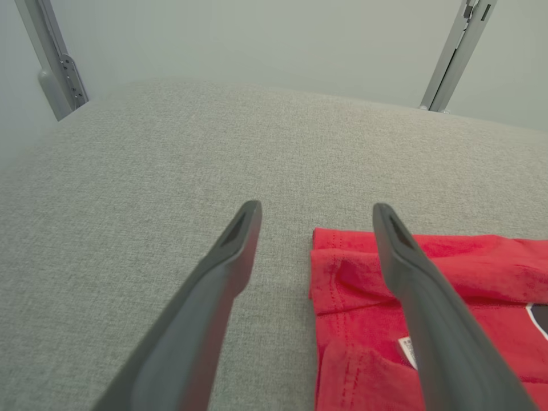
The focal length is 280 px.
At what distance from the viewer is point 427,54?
64.0 cm

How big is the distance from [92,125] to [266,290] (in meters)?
0.279

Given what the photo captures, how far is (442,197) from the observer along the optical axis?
0.794 ft

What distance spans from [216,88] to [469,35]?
634 mm

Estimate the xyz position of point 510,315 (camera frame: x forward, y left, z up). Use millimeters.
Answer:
(158, -150, -71)

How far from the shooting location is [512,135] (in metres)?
0.360

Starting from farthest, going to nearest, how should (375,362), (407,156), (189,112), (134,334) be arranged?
(189,112) → (407,156) → (134,334) → (375,362)

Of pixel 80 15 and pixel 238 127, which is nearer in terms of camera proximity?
pixel 238 127

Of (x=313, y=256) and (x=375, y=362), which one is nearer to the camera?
(x=375, y=362)

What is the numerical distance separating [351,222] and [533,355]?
0.139 m

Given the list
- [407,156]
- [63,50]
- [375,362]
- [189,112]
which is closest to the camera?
[375,362]

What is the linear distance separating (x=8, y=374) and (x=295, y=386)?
0.147 m

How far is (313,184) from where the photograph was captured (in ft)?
0.810

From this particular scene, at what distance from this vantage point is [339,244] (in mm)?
186

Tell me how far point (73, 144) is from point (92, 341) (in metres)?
0.212

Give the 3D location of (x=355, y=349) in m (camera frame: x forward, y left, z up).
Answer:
(0.132, -0.039, -0.070)

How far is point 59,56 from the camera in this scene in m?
0.766

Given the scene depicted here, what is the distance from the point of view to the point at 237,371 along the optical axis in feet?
0.501

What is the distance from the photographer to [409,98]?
72.4 cm

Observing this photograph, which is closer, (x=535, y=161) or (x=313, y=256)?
(x=313, y=256)

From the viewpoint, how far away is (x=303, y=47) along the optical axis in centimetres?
68.1

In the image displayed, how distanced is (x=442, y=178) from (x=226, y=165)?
213 millimetres

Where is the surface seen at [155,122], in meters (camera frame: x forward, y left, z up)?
(0.317, 0.129, 0.092)
